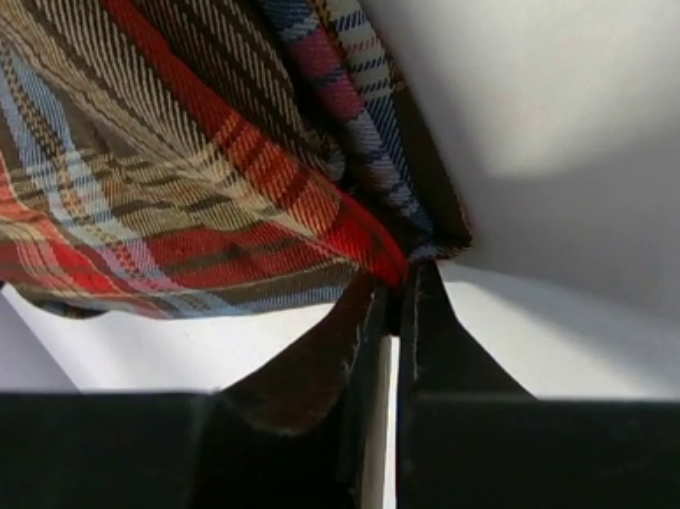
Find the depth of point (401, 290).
Around 0.128 meters
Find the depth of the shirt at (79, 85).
Around 0.127 meters
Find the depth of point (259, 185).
Around 0.128 meters
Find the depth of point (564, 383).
Around 0.147 meters
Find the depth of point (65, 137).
Around 0.164 meters
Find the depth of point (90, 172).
Around 0.167 meters
